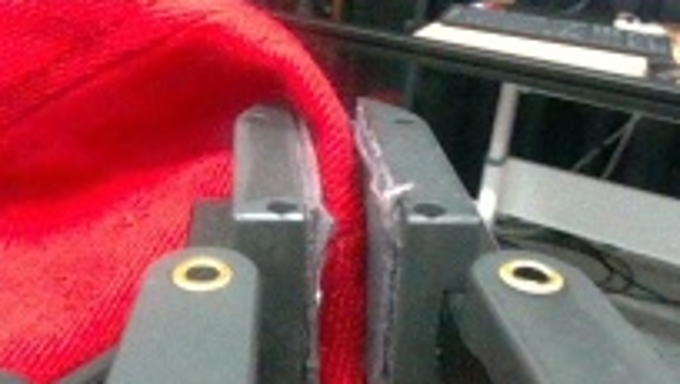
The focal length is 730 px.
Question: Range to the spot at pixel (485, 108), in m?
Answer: Close to 2.241 metres.

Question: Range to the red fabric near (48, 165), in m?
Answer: Close to 0.141 metres.

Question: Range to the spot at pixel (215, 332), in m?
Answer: Close to 0.065 metres.

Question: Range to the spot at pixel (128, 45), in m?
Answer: Close to 0.123 metres.

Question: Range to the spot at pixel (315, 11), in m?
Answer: Close to 2.227 metres.

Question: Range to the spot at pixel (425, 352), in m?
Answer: Close to 0.088 metres.

